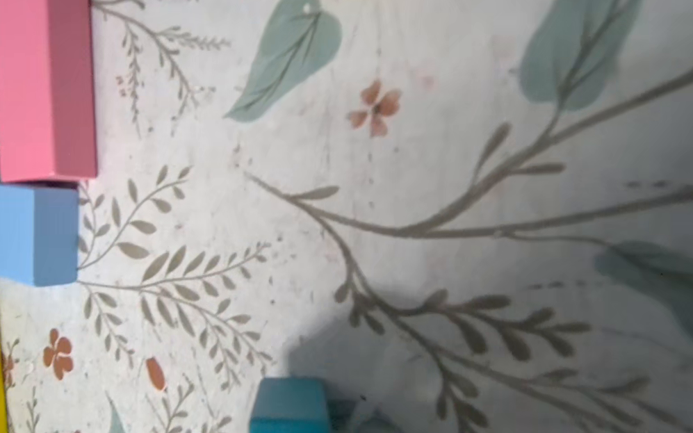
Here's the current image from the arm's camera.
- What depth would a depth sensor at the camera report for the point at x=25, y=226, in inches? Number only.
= 5.2
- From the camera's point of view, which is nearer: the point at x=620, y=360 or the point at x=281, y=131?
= point at x=620, y=360
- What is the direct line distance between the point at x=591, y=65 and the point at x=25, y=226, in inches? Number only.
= 5.8
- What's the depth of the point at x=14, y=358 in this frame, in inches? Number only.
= 6.3
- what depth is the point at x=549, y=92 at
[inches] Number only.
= 3.5
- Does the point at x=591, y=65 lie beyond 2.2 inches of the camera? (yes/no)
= yes
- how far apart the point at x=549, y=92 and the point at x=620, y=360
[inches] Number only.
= 1.8
